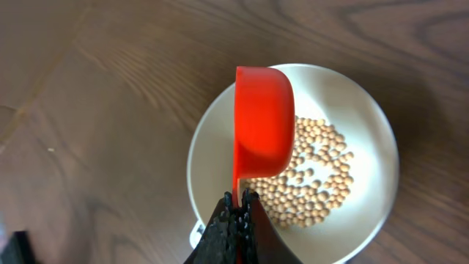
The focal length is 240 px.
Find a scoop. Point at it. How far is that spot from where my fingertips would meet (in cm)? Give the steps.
Where the fingertips would meet: at (231, 218), depth: about 9.5 cm
Scoop: at (264, 103), depth: about 9.6 cm
Ahead = object depth - fingertip depth = 9.6 - 9.5 = 0.1 cm
Right of the fingertips: about 1.3 cm
Down from the fingertips: about -4.6 cm
Distance = sqrt(ahead^2 + right^2 + down^2) = sqrt(0.1^2 + 1.3^2 + (-4.6)^2) = 4.8 cm
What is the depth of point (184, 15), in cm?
47.3
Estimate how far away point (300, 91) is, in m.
0.225
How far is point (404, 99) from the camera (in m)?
0.249
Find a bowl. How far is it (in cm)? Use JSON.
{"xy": [331, 99], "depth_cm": 20.5}
